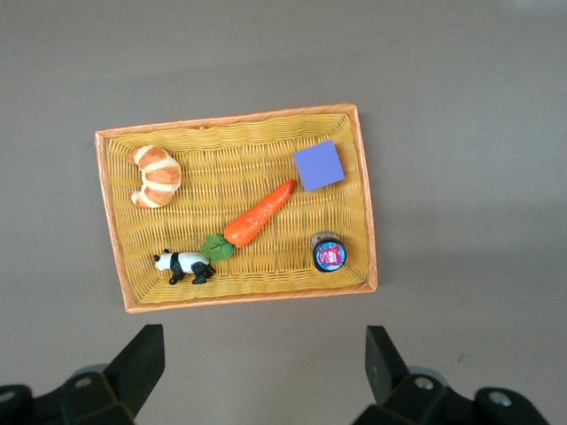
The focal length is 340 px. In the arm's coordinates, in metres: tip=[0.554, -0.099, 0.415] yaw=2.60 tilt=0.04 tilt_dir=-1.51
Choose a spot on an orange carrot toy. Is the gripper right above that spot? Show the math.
Orange carrot toy: at (219, 247)
Where the gripper would land: (286, 239)
Offset right in the image ~ -0.106 m
Offset up in the image ~ -0.006 m
Image right, in the arm's axes = (cos(yaw), sin(yaw)) = (cos(2.60), sin(2.60)) = (-0.857, 0.516)
Image up, in the arm's axes = (-sin(yaw), cos(yaw)) = (-0.516, -0.857)
Move = offset right * image right + offset up * image up = -0.106 * (-0.857, 0.516) + (-0.006) * (-0.516, -0.857) = (0.094, -0.050) m
New position = tip + move = (0.554, -0.099) + (0.094, -0.050) = (0.648, -0.149) m
Length of the move = sqrt(0.094**2 + (-0.050)**2) = 0.106 m
Lined up (within 0.02 m)? 0.106 >= 0.02, so no
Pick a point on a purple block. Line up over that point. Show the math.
Purple block: at (317, 163)
Where the gripper would land: (286, 239)
Offset right in the image ~ 0.049 m
Offset up in the image ~ 0.120 m
Image right, in the arm's axes = (cos(yaw), sin(yaw)) = (cos(2.60), sin(2.60)) = (-0.857, 0.516)
Image up, in the arm's axes = (-sin(yaw), cos(yaw)) = (-0.516, -0.857)
Move = offset right * image right + offset up * image up = 0.049 * (-0.857, 0.516) + 0.120 * (-0.516, -0.857) = (-0.104, -0.078) m
New position = tip + move = (0.554, -0.099) + (-0.104, -0.078) = (0.450, -0.177) m
Length of the move = sqrt((-0.104)**2 + (-0.078)**2) = 0.130 m
Lined up already (within 0.02 m)? 0.130 >= 0.02, so no
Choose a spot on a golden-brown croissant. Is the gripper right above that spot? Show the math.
Golden-brown croissant: at (160, 170)
Where the gripper would land: (286, 239)
Offset right in the image ~ -0.187 m
Offset up in the image ~ 0.115 m
Image right, in the arm's axes = (cos(yaw), sin(yaw)) = (cos(2.60), sin(2.60)) = (-0.857, 0.516)
Image up, in the arm's axes = (-sin(yaw), cos(yaw)) = (-0.516, -0.857)
Move = offset right * image right + offset up * image up = -0.187 * (-0.857, 0.516) + 0.115 * (-0.516, -0.857) = (0.101, -0.195) m
New position = tip + move = (0.554, -0.099) + (0.101, -0.195) = (0.655, -0.294) m
Length of the move = sqrt(0.101**2 + (-0.195)**2) = 0.220 m
Lined up (within 0.02 m)? 0.220 >= 0.02, so no
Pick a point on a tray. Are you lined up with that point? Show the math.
Tray: at (235, 158)
Where the gripper would land: (286, 239)
Offset right in the image ~ -0.081 m
Offset up in the image ~ 0.135 m
Image right, in the arm's axes = (cos(yaw), sin(yaw)) = (cos(2.60), sin(2.60)) = (-0.857, 0.516)
Image up, in the arm's axes = (-sin(yaw), cos(yaw)) = (-0.516, -0.857)
Move = offset right * image right + offset up * image up = -0.081 * (-0.857, 0.516) + 0.135 * (-0.516, -0.857) = (0.000, -0.157) m
New position = tip + move = (0.554, -0.099) + (0.000, -0.157) = (0.554, -0.256) m
Length of the move = sqrt(0.000**2 + (-0.157)**2) = 0.157 m
Lined up (within 0.02 m)? 0.157 >= 0.02, so no
